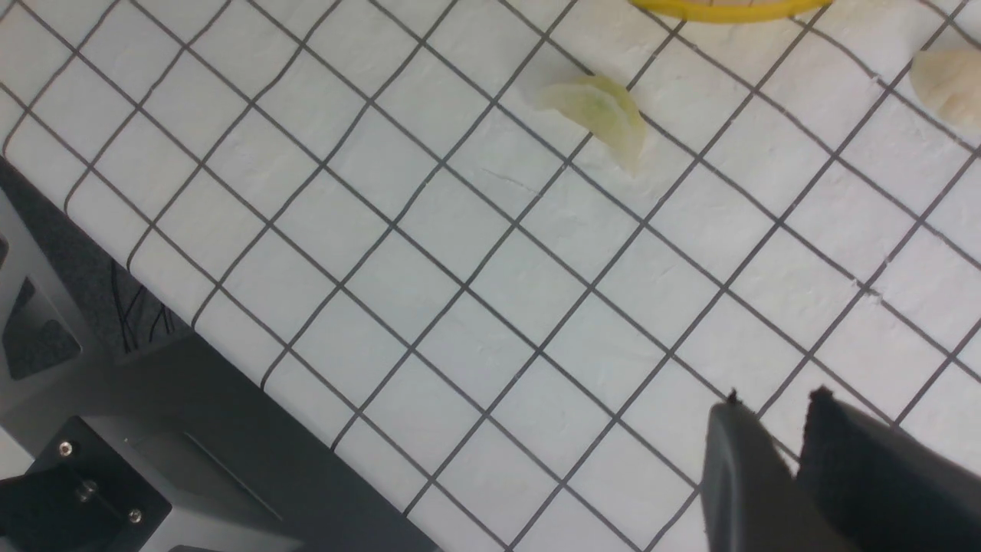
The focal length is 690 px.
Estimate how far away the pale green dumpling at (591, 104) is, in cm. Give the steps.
Real span ~ 5.0 cm
Endpoints: (561, 83), (645, 144)
Span in pixels = sqrt((645 - 561)**2 + (144 - 83)**2) = 104 px
Depth = focal length * real span / span in pixels = 690 * 5.0 / 104 = 33.2 cm
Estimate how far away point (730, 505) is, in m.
0.083
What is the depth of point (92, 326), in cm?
54.6
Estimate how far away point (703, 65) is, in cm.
34.0
